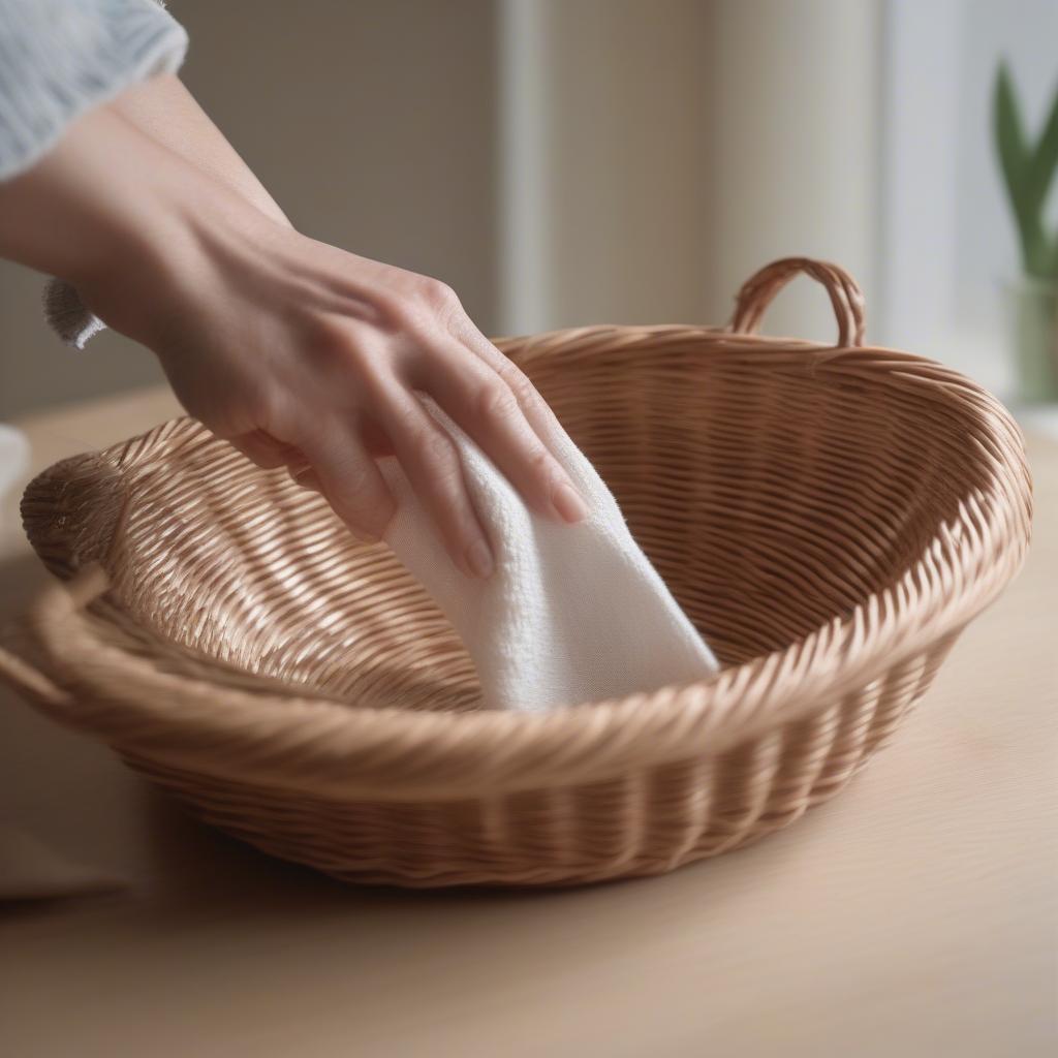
I want to know how far the green plant leaf located at (1019, 173) is from the camera. I need it in inches. No need to be exact. Tell me briefly.
Estimated at 53 inches.
I want to know how far the spot at (337, 69) is from the camera. I need it in inches. No need to be exact. Tell me briefly.
Estimated at 63 inches.
I want to know how far the white cloth located at (550, 591) is from the camera. I need it in inches. No need to be exact. Tell me briefly.
Estimated at 29 inches.
I want to know how far the spot at (523, 650) is from the camera. I need it in inches. No need to be exact. Tell me briefly.
Estimated at 28 inches.
I want to know how far the spot at (791, 81) is from the camera. I need it in inches. No need to be exact. Tell me briefly.
Estimated at 58 inches.
I want to know how far the spot at (94, 240) is from the camera. I need it in inches. No need to be exact. Tell me briefly.
Estimated at 26 inches.
What is the Euclidean distance between the green plant leaf located at (1019, 173) and the white cloth located at (550, 591) in inches? No need to be exact. Tell me briefly.
Just about 29 inches.
